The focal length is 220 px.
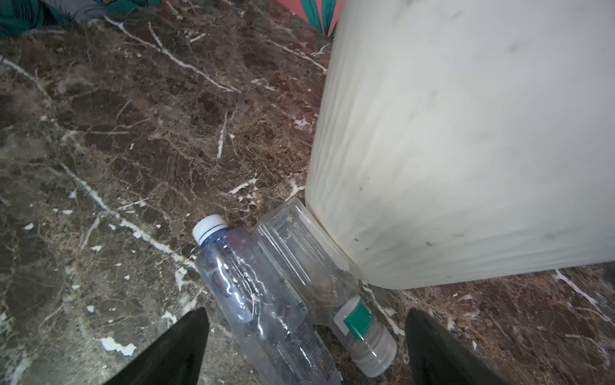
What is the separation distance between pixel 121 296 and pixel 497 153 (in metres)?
0.29

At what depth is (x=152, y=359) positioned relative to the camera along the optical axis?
0.214ft

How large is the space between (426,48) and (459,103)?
2.1cm

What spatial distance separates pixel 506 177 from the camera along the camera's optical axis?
7.9 centimetres

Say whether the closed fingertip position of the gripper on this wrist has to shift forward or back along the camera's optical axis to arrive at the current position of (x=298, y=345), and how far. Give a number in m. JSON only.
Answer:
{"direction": "forward", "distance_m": 0.076}

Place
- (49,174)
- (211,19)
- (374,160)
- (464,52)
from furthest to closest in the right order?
1. (211,19)
2. (49,174)
3. (374,160)
4. (464,52)

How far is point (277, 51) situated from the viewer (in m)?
0.43

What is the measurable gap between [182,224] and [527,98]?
0.28 meters

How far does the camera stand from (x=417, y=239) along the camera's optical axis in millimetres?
134

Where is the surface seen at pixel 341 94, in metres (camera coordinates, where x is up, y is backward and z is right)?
(0.057, -0.125, 0.021)

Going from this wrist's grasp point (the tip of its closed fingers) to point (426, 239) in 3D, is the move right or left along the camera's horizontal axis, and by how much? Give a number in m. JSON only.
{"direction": "right", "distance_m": 0.074}

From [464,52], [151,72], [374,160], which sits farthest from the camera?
[151,72]

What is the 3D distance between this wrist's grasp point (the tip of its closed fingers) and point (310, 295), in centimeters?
9.7

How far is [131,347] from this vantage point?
7.50 inches

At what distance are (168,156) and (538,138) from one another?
0.33 m

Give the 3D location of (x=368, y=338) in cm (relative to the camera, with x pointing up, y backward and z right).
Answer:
(-11.2, -18.5, 5.4)

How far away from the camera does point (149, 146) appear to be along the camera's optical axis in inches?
11.20

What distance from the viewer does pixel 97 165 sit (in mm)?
260

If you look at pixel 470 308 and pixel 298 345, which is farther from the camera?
pixel 470 308

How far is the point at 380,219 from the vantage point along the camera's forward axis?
144 millimetres

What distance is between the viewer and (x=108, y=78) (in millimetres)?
325

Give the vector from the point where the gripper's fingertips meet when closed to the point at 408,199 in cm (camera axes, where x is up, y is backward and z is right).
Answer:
(5.0, -2.1, 5.7)

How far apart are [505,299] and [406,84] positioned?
1.099ft

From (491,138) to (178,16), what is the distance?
1.882 feet

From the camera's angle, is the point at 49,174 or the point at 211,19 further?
the point at 211,19

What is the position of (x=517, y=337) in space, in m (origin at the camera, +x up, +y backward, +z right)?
(-0.155, -0.258, 0.255)

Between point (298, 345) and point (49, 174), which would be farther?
point (49, 174)
